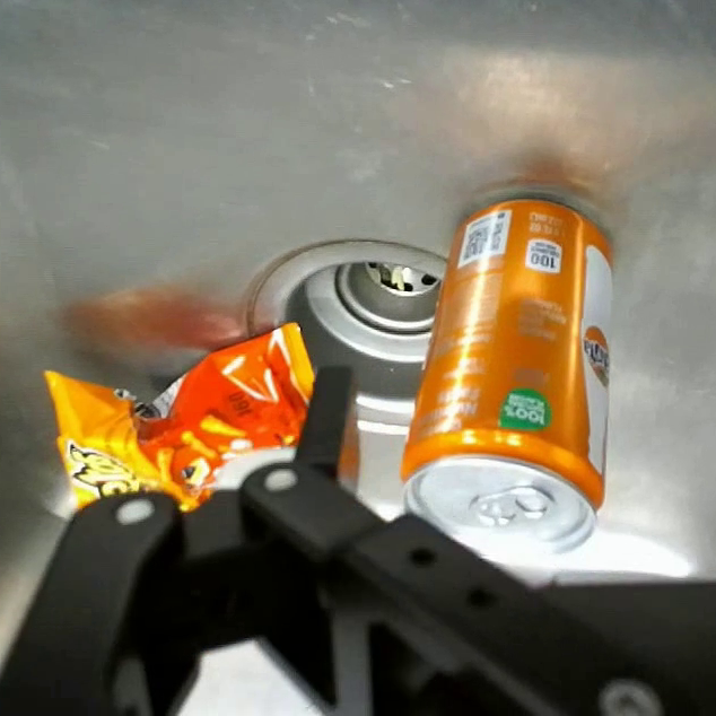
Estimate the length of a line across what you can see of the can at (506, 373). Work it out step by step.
Actual size ≈ 5.4 cm
Endpoints: (425, 369), (608, 379)
Size in the image = √((608 - 425)² + (379 - 369)²) = 183 px
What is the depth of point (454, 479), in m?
0.223
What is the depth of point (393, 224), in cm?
29.8
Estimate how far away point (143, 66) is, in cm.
25.7
